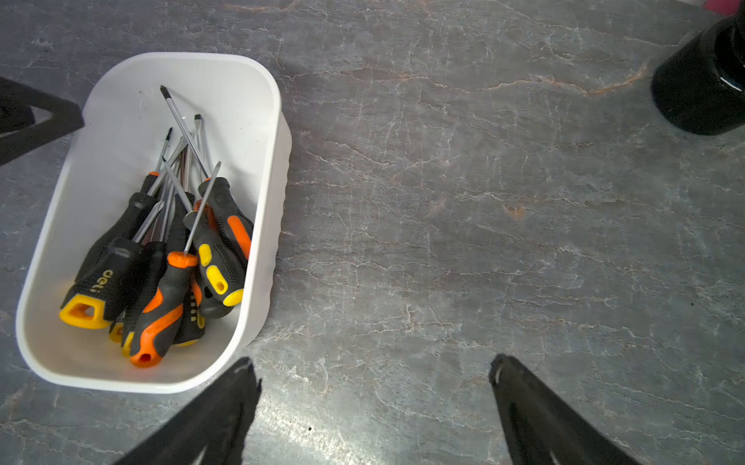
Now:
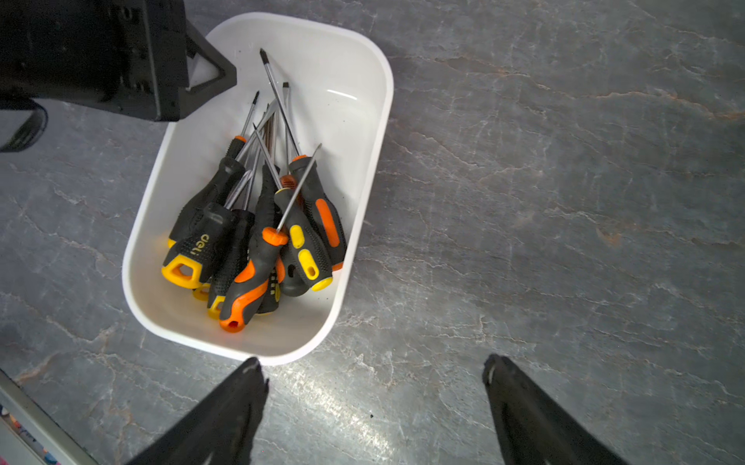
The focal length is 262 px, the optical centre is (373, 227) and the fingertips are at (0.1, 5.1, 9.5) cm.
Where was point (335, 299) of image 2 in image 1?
[241, 310]
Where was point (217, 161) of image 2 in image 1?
[127, 198]
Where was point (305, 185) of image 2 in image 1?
[215, 205]
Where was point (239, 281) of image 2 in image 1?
[147, 311]
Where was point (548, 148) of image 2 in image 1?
[451, 140]
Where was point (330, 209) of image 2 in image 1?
[244, 223]
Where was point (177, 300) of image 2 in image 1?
[89, 346]
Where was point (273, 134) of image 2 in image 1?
[187, 164]
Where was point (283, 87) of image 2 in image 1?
[195, 119]
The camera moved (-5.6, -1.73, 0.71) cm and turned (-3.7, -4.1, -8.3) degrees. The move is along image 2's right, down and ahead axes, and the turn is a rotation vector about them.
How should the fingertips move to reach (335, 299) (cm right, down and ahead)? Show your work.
Match in image 1: (241, 310)
Lens distortion: small
With the camera's turn undone = (241, 310) rotated by (3.7, 4.1, 8.3) degrees = (257, 272)
Disparity in x = 257 − 335 = -78 px
Pixels from centre = 257 − 373 = -116 px
Depth = (focal length × move right − pixels from centre × move ahead) ÷ disparity = (262 × (-5.6) − (-116) × 0.71) ÷ (-78) = (-1467.2 − (-82.36)) ÷ (-78) = -1384.84 ÷ (-78) = 17.8 cm
Right of the camera ≈ -2.5 cm
Down from the camera ≈ 4.6 cm
Offset = (right, down, depth) − fingertips = (-2.5, 4.6, 17.8) − (0.1, 5.1, 9.5) = (-2.6, -0.5, 8.3) cm
Is that point where the fingertips would close? no
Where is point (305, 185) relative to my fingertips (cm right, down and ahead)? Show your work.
Match in image 1: (215, 205)
Lens distortion: small
With the camera's turn undone = (215, 205) rotated by (3.7, 4.1, 8.3) degrees = (244, 168)
Disparity in x = 244 − 305 = -61 px
Pixels from centre = 244 − 373 = -129 px
Depth = (focal length × move right − pixels from centre × move ahead) ÷ disparity = (262 × (-5.6) − (-129) × 0.71) ÷ (-61) = (-1467.2 − (-91.59)) ÷ (-61) = -1375.61 ÷ (-61) = 22.6 cm
Right of the camera ≈ -5.8 cm
Down from the camera ≈ -3.4 cm
Offset = (right, down, depth) − fingertips = (-5.8, -3.4, 22.6) − (0.1, 5.1, 9.5) = (-5.9, -8.5, 13.1) cm
Is that point where the fingertips would close? no
